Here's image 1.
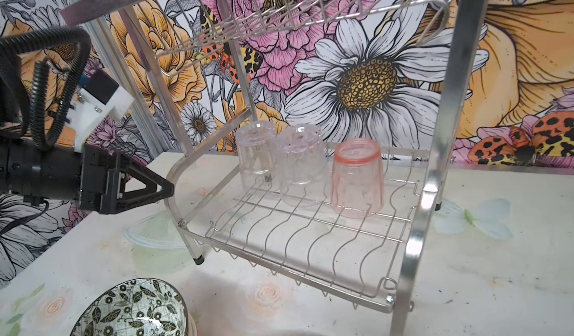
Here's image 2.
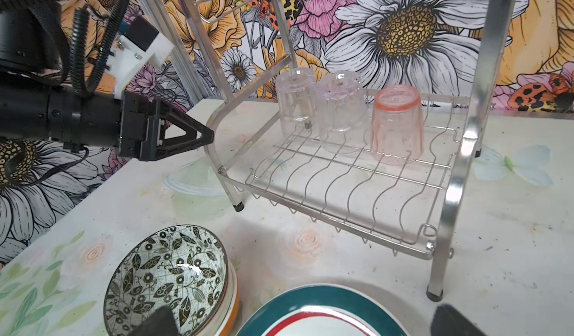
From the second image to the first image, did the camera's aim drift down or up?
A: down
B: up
B
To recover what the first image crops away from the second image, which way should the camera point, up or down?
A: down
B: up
A
